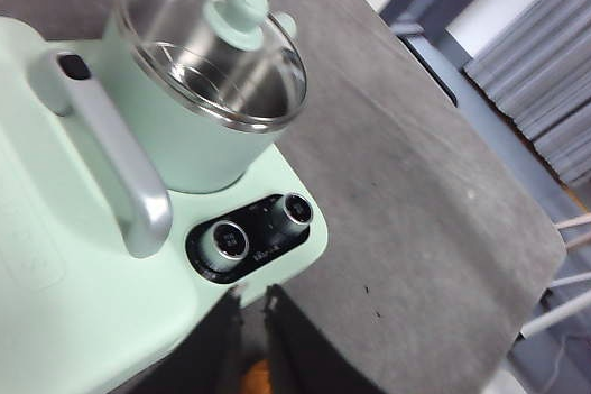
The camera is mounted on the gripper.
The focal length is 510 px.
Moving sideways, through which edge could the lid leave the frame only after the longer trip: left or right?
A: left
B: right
B

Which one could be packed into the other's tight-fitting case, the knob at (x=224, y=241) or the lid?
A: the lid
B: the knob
B

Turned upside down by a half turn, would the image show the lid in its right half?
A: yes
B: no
A

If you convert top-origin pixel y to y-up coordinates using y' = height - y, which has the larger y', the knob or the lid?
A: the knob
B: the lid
B

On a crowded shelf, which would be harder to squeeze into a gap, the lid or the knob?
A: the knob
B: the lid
B

